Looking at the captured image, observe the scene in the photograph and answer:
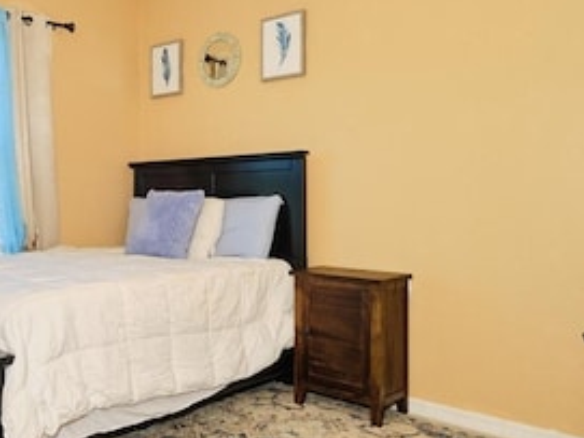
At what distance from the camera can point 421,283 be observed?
3483 millimetres

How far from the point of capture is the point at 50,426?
6.99 ft

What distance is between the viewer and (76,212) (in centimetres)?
419

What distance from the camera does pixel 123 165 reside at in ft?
14.9

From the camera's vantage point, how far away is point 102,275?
2735mm

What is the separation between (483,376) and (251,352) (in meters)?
1.11

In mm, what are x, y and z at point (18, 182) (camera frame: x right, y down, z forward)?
(-1727, -231, 3560)

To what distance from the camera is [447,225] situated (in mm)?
3400

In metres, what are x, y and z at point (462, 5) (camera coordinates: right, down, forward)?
(0.80, -1.07, 3.32)

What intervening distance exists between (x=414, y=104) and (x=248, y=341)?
152 centimetres

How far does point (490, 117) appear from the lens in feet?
10.7

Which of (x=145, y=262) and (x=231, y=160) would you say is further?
(x=231, y=160)

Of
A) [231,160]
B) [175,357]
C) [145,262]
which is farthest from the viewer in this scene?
[231,160]

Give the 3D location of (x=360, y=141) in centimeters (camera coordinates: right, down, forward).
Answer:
(35, -45, 365)

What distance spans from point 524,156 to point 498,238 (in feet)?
1.31

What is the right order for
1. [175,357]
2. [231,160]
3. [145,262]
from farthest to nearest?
[231,160] > [145,262] > [175,357]

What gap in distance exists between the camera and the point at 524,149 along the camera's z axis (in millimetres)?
3183

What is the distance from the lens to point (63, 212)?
410cm

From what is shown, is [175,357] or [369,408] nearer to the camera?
[175,357]

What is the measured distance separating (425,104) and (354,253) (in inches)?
35.3

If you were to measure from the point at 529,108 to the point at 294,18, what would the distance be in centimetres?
144

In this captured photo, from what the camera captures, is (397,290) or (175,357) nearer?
(175,357)

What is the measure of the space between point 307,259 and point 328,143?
2.30 feet
